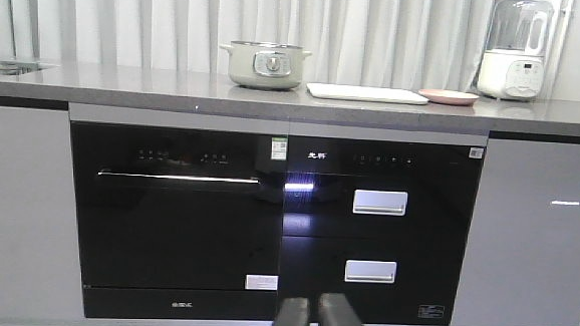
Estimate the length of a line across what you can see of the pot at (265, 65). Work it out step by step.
True size ≈ 23.6 cm
Opposite edges: (229, 63), (302, 67)
Size in the image = √((302 − 229)² + (67 − 63)²) = 73 px
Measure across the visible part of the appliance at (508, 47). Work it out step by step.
True size ≈ 22.0 cm
Opposite edges: (485, 44), (544, 52)
Size in the image = √((544 − 485)² + (52 − 44)²) = 60 px
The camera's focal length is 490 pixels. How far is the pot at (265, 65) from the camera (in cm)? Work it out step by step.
Distance = focal length × true size / size in the image = 490 × 23.6 / 73 = 158.4 cm
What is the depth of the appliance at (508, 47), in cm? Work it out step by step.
Distance = focal length × true size / size in the image = 490 × 22.0 / 60 = 179.7 cm
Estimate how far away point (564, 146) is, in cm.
152.9
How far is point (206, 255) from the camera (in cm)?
153.0
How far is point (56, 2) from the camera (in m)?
1.847
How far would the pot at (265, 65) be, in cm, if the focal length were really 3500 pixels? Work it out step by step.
Distance = focal length × true size / size in the image = 3500 × 23.6 / 73 = 1131.5 cm
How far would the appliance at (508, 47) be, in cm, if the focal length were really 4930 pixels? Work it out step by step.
Distance = focal length × true size / size in the image = 4930 × 22.0 / 60 = 1807.7 cm
